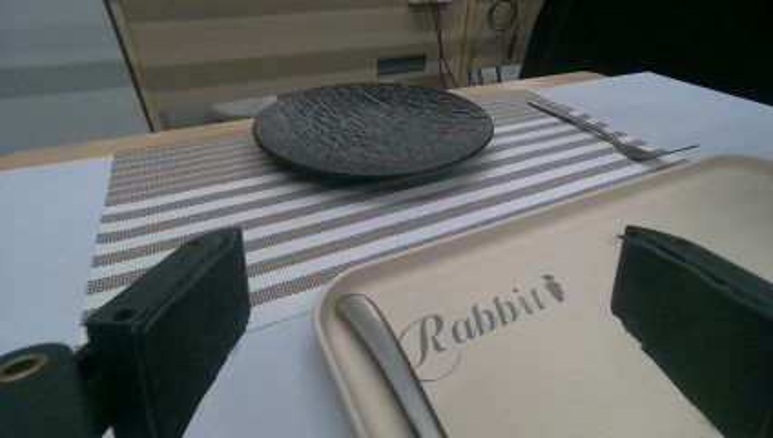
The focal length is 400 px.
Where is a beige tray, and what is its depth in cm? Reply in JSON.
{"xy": [555, 376], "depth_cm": 16.8}
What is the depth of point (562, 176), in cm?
31.5
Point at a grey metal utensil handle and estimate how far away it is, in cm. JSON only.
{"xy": [358, 311], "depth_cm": 18.9}
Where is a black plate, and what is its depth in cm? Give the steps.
Pixel: (371, 130)
Opposite edges: (254, 129), (493, 129)
Apparent span = 493 − 254 = 239 px
Physical span ≈ 20.1 cm
Depth = focal length × physical span / apparent span = 400 × 20.1 / 239 = 33.6 cm
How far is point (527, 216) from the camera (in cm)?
24.8
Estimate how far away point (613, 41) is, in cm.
124.4
